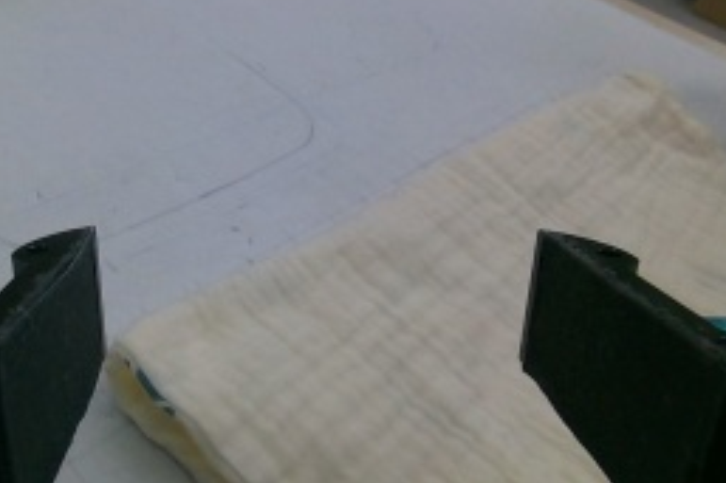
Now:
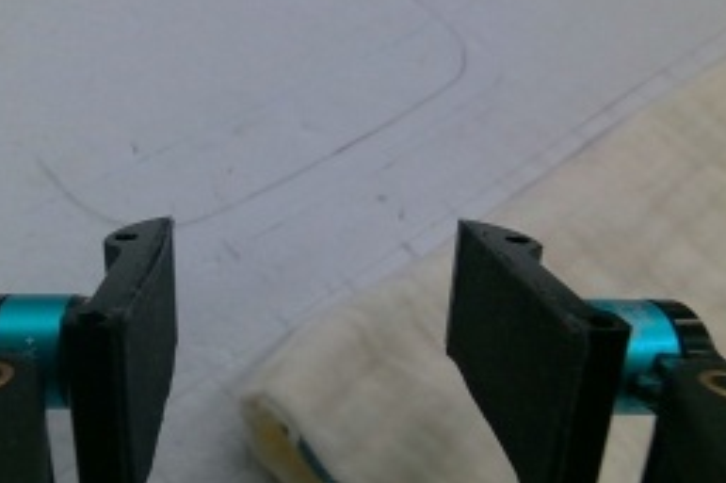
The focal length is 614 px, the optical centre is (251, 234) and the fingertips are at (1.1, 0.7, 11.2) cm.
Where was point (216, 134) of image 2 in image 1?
[105, 183]
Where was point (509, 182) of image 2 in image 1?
[338, 216]
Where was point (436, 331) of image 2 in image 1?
[253, 307]
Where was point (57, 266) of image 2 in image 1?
out of view
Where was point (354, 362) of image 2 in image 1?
[190, 328]
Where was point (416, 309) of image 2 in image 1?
[240, 292]
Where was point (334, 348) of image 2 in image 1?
[175, 319]
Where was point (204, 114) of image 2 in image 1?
[97, 169]
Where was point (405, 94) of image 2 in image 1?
[262, 156]
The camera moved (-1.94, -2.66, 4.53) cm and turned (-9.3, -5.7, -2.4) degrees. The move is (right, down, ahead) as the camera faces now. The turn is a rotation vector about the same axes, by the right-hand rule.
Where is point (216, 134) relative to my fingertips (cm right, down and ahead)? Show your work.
Same point in image 1: (105, 183)
Lens distortion: small
With the camera's turn undone = (105, 183) rotated by (9.3, 5.7, 2.4) degrees = (170, 77)
Disparity in y = 77 - 134 = -57 px
Pixels from centre = 77 - 234 = -157 px
Depth = (focal length * move down - pixels from centre * move ahead) / disparity = (614 * (-2.66) - (-157) * 4.53) / (-57) = (-1633.24 - (-711.21)) / (-57) = -922.03 / (-57) = 16.2 cm
Right of the camera = (x - centre x) * depth / focal length = (216 - 251) * 16.2 / 614 = -0.9 cm
Down from the camera = (y - centre y) * depth / focal length = (134 - 234) * 16.2 / 614 = -2.6 cm
From the fingertips = (right, down, depth) - fingertips = (-0.9, -2.6, 16.2) - (1.1, 0.7, 11.2) = (-2.0, -3.3, 5.0) cm
Between the fingers? no
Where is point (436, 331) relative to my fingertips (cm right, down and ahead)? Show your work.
Same point in image 1: (253, 307)
Lens distortion: small
With the camera's turn undone = (253, 307) rotated by (9.3, 5.7, 2.4) degrees = (313, 208)
Disparity in x = 313 - 436 = -123 px
Pixels from centre = 313 - 251 = 62 px
Depth = (focal length * move right - pixels from centre * move ahead) / disparity = (614 * (-1.94) - 62 * 4.53) / (-123) = (-1191.16 - 280.86) / (-123) = -1472.02 / (-123) = 12.0 cm
Right of the camera = (x - centre x) * depth / focal length = (436 - 251) * 12.0 / 614 = 3.6 cm
Down from the camera = (y - centre y) * depth / focal length = (331 - 234) * 12.0 / 614 = 1.9 cm
From the fingertips = (right, down, depth) - fingertips = (3.6, 1.9, 12.0) - (1.1, 0.7, 11.2) = (2.5, 1.2, 0.8) cm
Between the fingers? maybe
